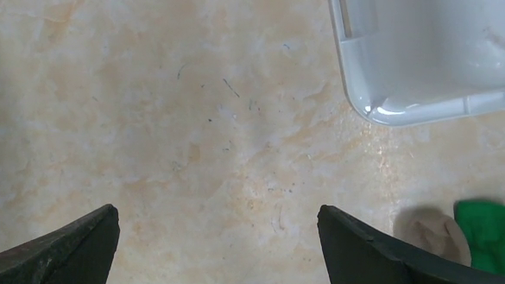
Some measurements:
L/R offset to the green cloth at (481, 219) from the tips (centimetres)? right 23.1
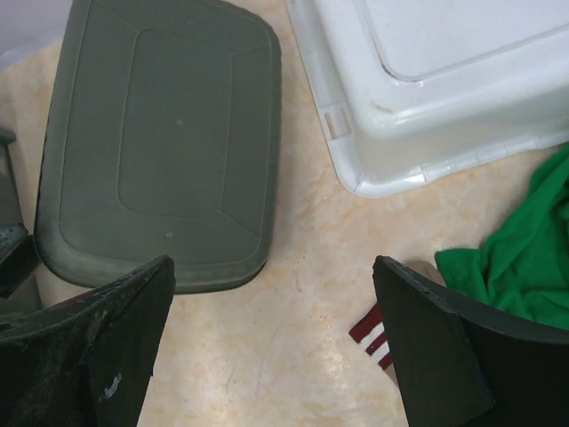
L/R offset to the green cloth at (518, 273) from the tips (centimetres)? right 24.8
